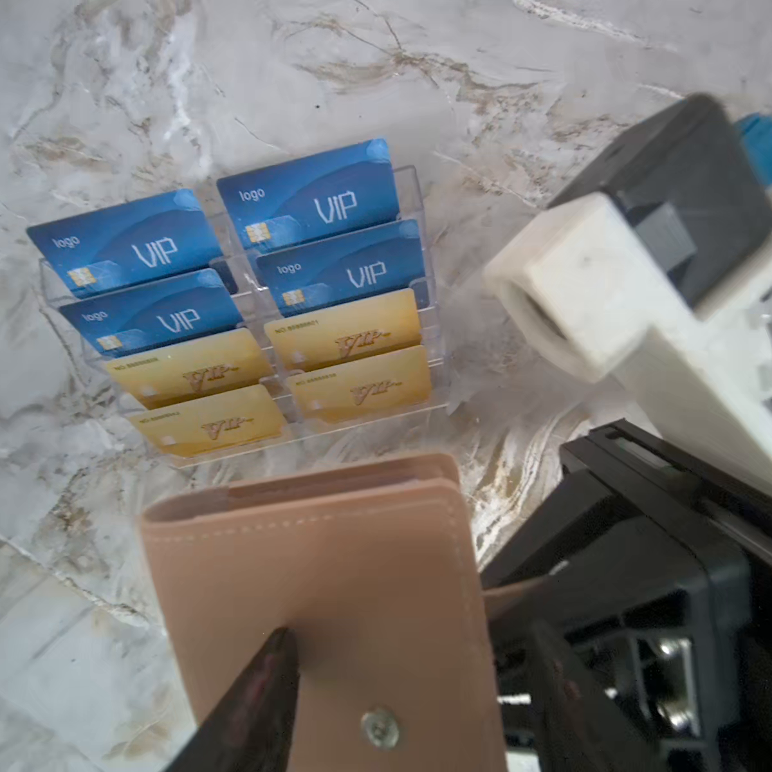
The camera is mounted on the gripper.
**Question:** I need to point straight at the salmon-pink card holder located at x=336, y=568. How much left/right, how much up/down (metres)? Reply in plain English.
**Answer:** Aligning the claw with the salmon-pink card holder located at x=336, y=568 in the gripper's own frame takes 0.015 metres to the left and 0.020 metres up.

**Question:** How much should the end effector move right or left, up or down, and forward or back to get to the snap stud located at x=379, y=729 (metres)? Reply in plain English.
**Answer:** To touch the snap stud located at x=379, y=729, the robot must shift its gripper 0.006 metres to the left, 0.016 metres down and 0.005 metres back.

